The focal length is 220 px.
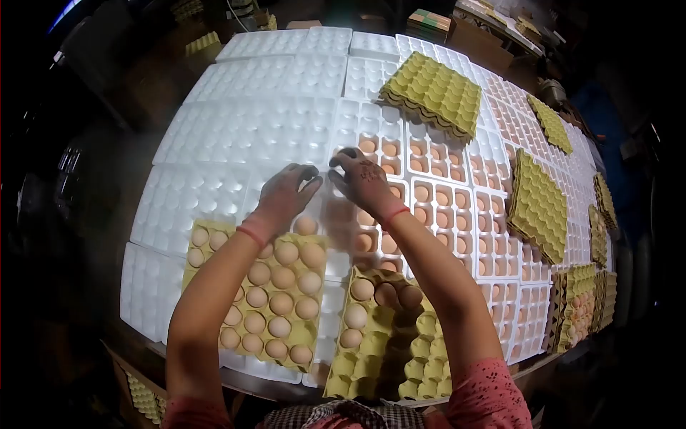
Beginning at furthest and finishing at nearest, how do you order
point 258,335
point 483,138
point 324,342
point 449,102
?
point 483,138 → point 449,102 → point 324,342 → point 258,335

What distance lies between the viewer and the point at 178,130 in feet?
1.803

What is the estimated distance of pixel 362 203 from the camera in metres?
0.344

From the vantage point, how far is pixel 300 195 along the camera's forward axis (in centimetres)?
34.4

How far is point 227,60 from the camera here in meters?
0.666

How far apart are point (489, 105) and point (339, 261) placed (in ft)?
2.647

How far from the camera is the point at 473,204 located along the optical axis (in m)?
0.487

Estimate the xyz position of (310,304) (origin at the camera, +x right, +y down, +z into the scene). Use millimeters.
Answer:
(-42, 167, 369)

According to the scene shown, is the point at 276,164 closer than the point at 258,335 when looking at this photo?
No

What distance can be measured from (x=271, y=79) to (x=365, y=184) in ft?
1.800

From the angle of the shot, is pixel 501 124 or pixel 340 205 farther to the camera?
pixel 501 124

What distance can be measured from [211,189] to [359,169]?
0.368m

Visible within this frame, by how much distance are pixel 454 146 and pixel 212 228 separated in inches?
25.97

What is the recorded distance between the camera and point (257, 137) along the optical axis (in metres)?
0.542

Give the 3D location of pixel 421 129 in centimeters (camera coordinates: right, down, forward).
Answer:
(24.7, -22.8, 54.9)

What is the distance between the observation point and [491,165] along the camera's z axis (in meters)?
0.540

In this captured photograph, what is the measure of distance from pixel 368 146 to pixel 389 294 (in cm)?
36.7

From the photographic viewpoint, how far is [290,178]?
34.7cm

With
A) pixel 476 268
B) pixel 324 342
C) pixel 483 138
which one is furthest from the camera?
pixel 483 138

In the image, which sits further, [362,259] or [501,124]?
[501,124]

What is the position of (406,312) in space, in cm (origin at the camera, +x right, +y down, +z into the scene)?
(13.7, 19.2, 36.6)

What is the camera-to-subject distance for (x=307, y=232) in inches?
17.43

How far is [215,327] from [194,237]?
0.777ft
